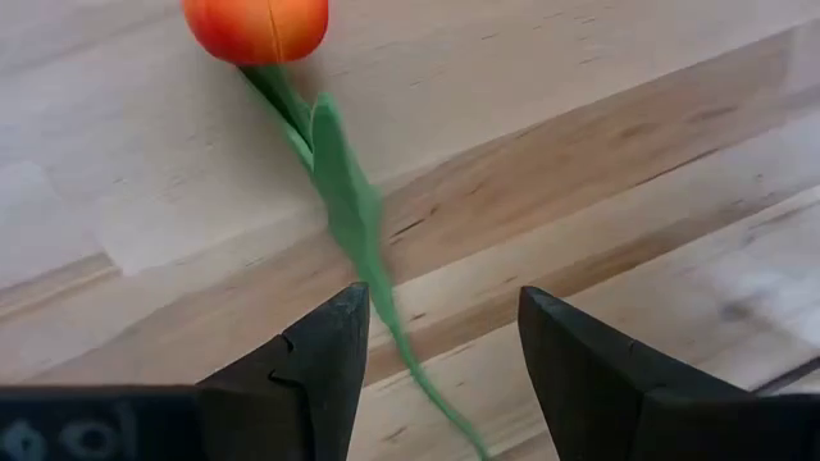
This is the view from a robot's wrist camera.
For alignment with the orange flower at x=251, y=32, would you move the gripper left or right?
left
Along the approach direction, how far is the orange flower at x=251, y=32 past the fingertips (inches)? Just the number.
0.3
